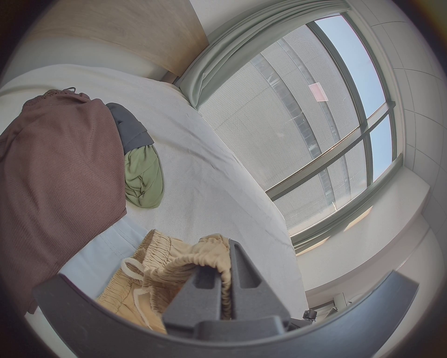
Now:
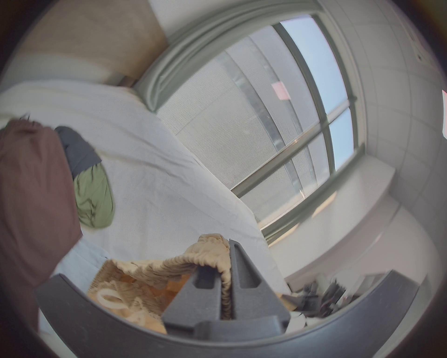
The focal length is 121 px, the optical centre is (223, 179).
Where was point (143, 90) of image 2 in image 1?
[185, 86]
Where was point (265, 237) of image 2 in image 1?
[294, 245]
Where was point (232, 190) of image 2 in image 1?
[266, 192]
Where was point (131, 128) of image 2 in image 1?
[178, 119]
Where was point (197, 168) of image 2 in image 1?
[236, 166]
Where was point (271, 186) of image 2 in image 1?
[307, 193]
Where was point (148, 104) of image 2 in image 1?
[190, 100]
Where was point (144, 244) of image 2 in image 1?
[189, 231]
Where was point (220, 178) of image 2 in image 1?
[255, 179]
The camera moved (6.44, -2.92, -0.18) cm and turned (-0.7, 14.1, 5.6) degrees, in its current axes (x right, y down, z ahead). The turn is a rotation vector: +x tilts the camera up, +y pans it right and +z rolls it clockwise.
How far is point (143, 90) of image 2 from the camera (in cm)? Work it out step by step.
Match in image 1: (185, 86)
Lens distortion: too large to triangulate
Depth by eye ≈ 69.6 cm
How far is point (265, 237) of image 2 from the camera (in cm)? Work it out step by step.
Match in image 1: (294, 245)
Lens distortion: too large to triangulate
Depth by eye ≈ 189.8 cm
